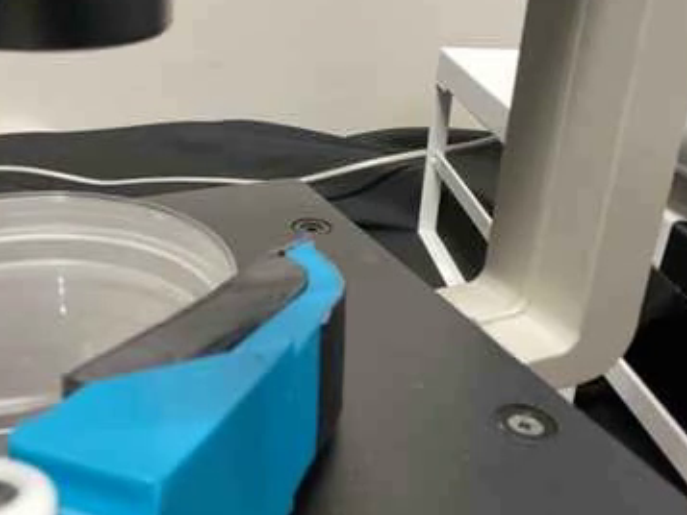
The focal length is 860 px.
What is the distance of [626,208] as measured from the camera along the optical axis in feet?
0.730

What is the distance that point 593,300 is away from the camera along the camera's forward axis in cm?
23.4

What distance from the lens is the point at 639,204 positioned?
8.78 inches

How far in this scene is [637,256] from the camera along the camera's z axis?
23.2 cm

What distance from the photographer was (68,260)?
8.34 inches

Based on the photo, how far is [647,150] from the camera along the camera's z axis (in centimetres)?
21.6

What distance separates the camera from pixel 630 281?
235 millimetres

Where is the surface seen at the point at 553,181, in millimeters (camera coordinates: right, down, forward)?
(55, -20, 233)

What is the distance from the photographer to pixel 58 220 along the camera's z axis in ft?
0.721

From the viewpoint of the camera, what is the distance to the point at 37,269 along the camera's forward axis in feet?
0.676
